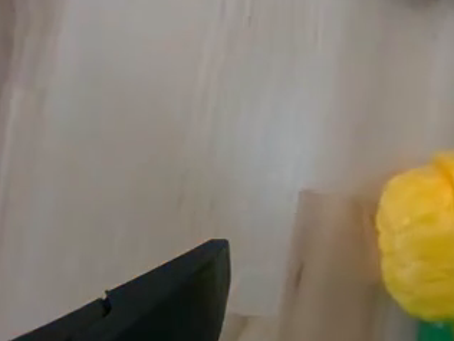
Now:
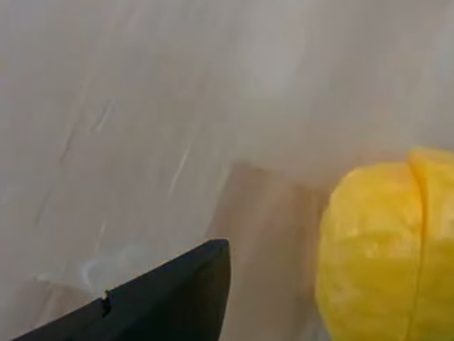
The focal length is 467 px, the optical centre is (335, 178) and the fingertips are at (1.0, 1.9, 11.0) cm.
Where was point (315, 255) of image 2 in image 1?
[377, 249]
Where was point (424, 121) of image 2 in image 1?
[437, 130]
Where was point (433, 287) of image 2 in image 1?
out of view
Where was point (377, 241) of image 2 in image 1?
[424, 222]
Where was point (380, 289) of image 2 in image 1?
[434, 258]
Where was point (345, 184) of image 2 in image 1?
[390, 189]
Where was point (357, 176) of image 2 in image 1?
[397, 181]
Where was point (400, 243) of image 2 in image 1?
[441, 221]
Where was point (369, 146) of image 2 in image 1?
[401, 156]
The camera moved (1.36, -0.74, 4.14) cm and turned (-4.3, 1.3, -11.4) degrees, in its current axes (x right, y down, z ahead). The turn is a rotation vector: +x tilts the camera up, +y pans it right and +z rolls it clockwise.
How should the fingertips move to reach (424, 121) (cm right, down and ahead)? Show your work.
Same point in image 1: (437, 130)
Lens distortion: small
With the camera's turn undone = (437, 130) rotated by (4.3, -1.3, 11.4) degrees = (438, 115)
Shift in x = 438 - 424 = 14 px
Pixels from centre = 438 - 335 = 103 px
Depth = (focal length * move right - pixels from centre * move ahead) / shift = (467 * 1.36 - 103 * 4.14) / 14 = (635.12 - 426.42) / 14 = 208.7 / 14 = 14.9 cm
Right of the camera = (x - centre x) * depth / focal length = (424 - 335) * 14.9 / 467 = 2.8 cm
Down from the camera = (y - centre y) * depth / focal length = (121 - 178) * 14.9 / 467 = -1.8 cm
Offset = (right, down, depth) - fingertips = (2.8, -1.8, 14.9) - (1.0, 1.9, 11.0) = (1.8, -3.7, 3.9) cm
Is that point where the fingertips would close? no
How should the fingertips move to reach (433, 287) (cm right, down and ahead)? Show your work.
Same point in image 1: out of view, so can't triangulate
Depth by eye ~ 12.3 cm
Right of the camera = (x - centre x) * depth / focal length = (433 - 335) * 12.3 / 467 = 2.6 cm
Down from the camera = (y - centre y) * depth / focal length = (287 - 178) * 12.3 / 467 = 2.9 cm
Offset = (right, down, depth) - fingertips = (2.6, 2.9, 12.3) - (1.0, 1.9, 11.0) = (1.6, 1.0, 1.3) cm
Is that point where the fingertips would close? maybe
